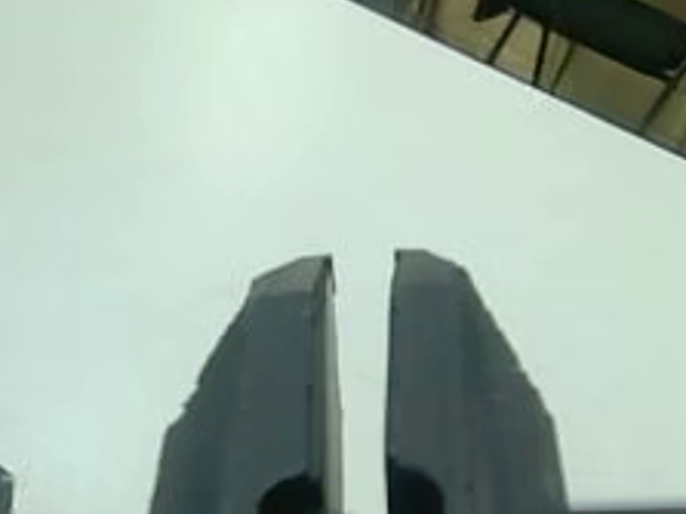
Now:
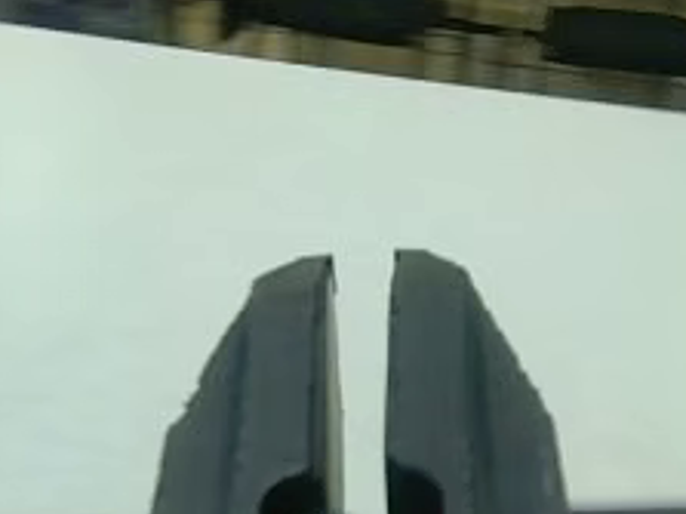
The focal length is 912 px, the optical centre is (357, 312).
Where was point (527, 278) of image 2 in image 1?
[659, 364]
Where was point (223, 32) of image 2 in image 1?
[479, 11]
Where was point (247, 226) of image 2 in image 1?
[420, 225]
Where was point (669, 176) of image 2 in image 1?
out of view
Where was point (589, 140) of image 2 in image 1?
out of view
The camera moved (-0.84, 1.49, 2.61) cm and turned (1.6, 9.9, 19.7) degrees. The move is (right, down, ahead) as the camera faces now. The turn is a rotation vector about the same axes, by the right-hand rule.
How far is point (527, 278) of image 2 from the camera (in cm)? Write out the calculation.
Match in image 1: (659, 364)
Lens distortion: small
With the camera's turn undone = (659, 364) rotated by (-1.6, -9.9, -19.7) degrees = (499, 312)
Parallax in y = 312 − 278 = 34 px
Pixels from centre = 312 − 312 = 0 px
Depth = (focal length × move down − pixels from centre × move ahead) ÷ parallax = (912 × 1.49 − 0 × 2.61) ÷ 34 = (1358.88 − 0) ÷ 34 = 1358.88 ÷ 34 = 40.0 cm
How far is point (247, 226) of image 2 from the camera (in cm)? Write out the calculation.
Match in image 1: (420, 225)
Lens distortion: small
With the camera's turn undone = (420, 225) rotated by (-1.6, -9.9, -19.7) degrees = (236, 261)
Parallax in y = 261 − 226 = 35 px
Pixels from centre = 261 − 312 = -51 px
Depth = (focal length × move down − pixels from centre × move ahead) ÷ parallax = (912 × 1.49 − (-51) × 2.61) ÷ 35 = (1358.88 − (-133.11)) ÷ 35 = 1491.99 ÷ 35 = 42.6 cm
